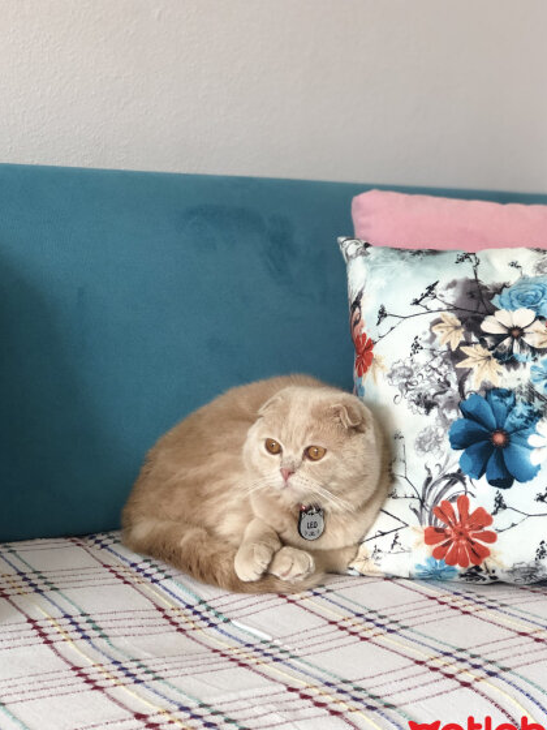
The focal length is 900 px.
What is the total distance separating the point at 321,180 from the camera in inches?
73.0

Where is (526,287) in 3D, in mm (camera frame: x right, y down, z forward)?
(361, -111, 1292)

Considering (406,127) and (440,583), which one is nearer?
(440,583)

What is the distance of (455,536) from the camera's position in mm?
1237

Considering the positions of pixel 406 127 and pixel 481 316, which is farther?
pixel 406 127

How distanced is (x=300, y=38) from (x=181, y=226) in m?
0.60

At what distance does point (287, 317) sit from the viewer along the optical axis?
1.60 meters

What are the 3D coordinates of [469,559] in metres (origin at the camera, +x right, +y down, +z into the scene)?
(0.27, 0.27, 1.23)

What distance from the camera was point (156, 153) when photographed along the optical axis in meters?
1.73

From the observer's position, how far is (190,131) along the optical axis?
5.78ft

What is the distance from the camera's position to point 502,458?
1219 mm

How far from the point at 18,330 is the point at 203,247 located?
34cm

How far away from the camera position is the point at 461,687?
959 millimetres

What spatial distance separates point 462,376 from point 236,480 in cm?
36

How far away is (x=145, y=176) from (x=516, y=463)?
0.77m

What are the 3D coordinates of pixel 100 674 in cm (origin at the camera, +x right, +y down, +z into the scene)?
(-18, 33, 96)

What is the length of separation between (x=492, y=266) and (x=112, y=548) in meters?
0.72

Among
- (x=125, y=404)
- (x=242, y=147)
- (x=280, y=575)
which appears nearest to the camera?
(x=280, y=575)

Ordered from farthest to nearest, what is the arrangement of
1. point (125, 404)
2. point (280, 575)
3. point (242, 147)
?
point (242, 147), point (125, 404), point (280, 575)

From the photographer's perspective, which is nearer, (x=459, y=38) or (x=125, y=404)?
(x=125, y=404)

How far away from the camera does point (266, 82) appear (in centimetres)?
184

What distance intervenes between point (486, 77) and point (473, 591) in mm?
1383

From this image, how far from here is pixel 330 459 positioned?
1.22 meters
